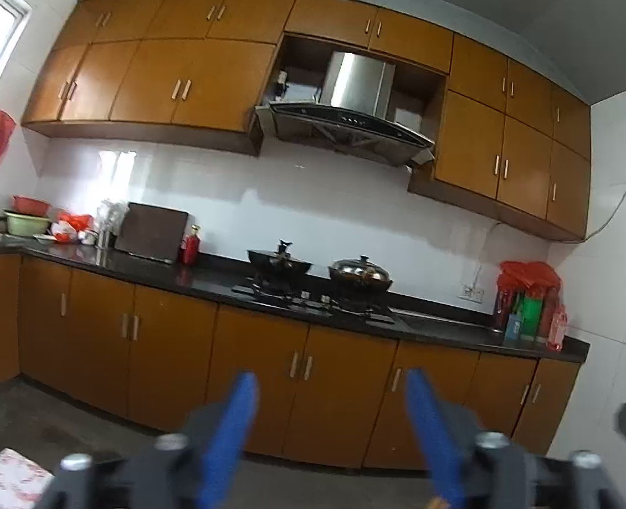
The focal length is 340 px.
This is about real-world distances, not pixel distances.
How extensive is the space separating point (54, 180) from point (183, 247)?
1.180 metres

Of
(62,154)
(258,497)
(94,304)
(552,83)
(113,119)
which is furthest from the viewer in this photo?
(62,154)

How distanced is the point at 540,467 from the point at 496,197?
1.759 meters

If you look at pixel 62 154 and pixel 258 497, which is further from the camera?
pixel 62 154

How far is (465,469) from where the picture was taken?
62mm

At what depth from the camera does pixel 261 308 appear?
1293 mm

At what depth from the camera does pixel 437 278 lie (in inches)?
74.43

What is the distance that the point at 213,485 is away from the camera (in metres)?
0.065

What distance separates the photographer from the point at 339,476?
4.298ft

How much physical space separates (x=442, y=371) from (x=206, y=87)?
1716mm

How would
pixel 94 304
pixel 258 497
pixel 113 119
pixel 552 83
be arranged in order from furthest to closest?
pixel 552 83, pixel 113 119, pixel 94 304, pixel 258 497

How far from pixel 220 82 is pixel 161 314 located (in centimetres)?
111.2

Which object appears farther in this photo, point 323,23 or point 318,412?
point 323,23

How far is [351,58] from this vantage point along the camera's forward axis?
5.095 feet

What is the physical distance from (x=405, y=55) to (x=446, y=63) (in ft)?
0.771

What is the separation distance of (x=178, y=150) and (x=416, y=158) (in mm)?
1337

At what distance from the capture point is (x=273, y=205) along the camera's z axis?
1.852m

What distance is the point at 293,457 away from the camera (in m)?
1.310

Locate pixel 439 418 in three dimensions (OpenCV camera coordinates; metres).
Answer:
(0.035, 0.044, 0.081)

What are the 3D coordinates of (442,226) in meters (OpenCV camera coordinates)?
(0.754, -0.175, 1.897)

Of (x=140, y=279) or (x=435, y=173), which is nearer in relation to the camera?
(x=140, y=279)

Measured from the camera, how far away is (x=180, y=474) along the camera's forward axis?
6.3 cm

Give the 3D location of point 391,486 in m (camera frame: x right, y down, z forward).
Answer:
(0.352, 1.058, 1.267)
